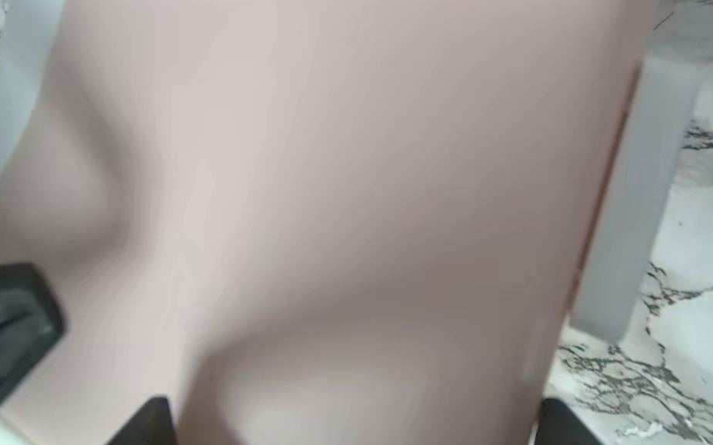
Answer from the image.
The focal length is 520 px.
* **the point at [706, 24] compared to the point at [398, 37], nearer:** the point at [398, 37]
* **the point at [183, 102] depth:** 10 centimetres
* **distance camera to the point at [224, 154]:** 9 centimetres
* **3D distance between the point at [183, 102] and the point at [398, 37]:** 4 centimetres
